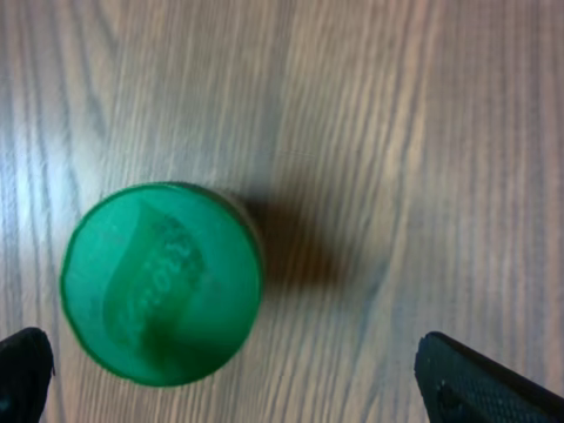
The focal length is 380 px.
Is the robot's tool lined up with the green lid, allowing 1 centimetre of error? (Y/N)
N
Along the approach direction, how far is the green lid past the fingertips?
about 2.2 centimetres
